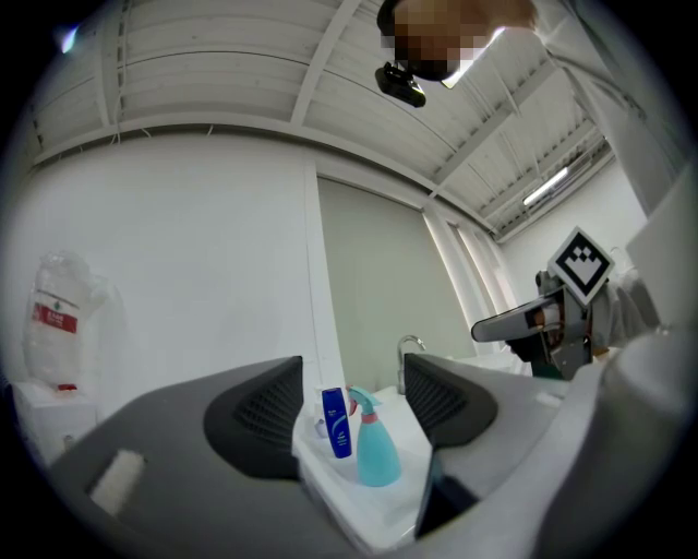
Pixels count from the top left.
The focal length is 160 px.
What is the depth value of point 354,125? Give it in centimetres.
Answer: around 123.8 cm
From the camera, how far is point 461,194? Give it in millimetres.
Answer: around 2186 mm
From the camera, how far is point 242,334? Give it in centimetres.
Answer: around 50.2 cm
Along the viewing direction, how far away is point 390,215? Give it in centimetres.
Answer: around 159.9 cm
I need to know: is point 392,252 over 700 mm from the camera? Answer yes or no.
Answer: yes
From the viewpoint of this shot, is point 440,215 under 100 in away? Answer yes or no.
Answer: yes
